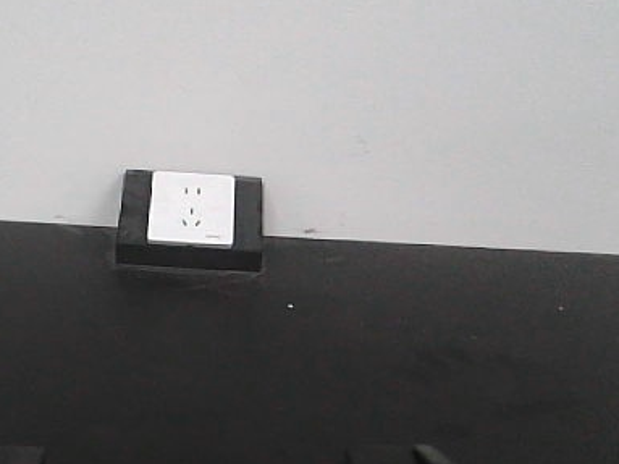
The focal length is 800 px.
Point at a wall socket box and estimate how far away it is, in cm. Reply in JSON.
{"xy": [183, 219], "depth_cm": 80.2}
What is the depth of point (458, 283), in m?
0.797
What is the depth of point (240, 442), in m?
0.569
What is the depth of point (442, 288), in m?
0.786
